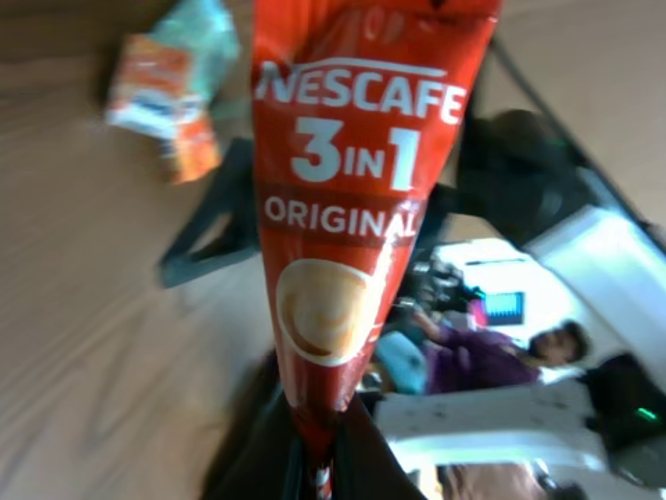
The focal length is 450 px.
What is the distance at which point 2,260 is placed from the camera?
10.17 inches

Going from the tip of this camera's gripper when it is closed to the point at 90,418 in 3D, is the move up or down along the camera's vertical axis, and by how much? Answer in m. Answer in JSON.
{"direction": "down", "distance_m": 0.088}

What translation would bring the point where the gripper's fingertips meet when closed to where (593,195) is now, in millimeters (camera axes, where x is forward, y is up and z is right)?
(172, 66, 156)

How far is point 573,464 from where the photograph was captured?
0.374m

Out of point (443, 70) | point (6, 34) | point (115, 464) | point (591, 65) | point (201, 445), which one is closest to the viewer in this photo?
point (443, 70)

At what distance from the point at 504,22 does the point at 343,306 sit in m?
0.811

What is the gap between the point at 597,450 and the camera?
36.0cm

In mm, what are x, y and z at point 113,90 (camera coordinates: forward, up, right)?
(352, 128, -177)

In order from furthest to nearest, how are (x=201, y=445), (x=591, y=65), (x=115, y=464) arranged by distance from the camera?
(x=591, y=65) → (x=201, y=445) → (x=115, y=464)

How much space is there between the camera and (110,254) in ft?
1.122

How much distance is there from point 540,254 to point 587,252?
27 mm

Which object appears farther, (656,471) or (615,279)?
(656,471)

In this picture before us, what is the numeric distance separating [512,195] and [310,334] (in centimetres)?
22.0

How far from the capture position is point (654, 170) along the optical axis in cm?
75.3

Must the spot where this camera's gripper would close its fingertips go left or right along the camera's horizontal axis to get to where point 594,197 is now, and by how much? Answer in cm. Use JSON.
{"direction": "right", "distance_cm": 15.7}

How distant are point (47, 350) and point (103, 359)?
49 millimetres

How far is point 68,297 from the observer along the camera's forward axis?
302 millimetres

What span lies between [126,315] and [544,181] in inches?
12.38

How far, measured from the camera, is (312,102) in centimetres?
6.2

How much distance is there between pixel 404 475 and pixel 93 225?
329 millimetres

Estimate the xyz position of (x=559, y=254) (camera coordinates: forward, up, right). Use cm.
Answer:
(28.0, -0.3, 13.8)

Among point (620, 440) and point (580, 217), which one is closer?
point (580, 217)

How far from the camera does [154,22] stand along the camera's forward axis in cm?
40.7

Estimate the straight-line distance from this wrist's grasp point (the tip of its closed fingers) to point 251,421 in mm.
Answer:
491

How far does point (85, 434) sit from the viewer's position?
0.310 m

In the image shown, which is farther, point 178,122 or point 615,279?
point 178,122

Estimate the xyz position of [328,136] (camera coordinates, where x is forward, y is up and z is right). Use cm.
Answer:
(6.3, 1.6, -0.1)
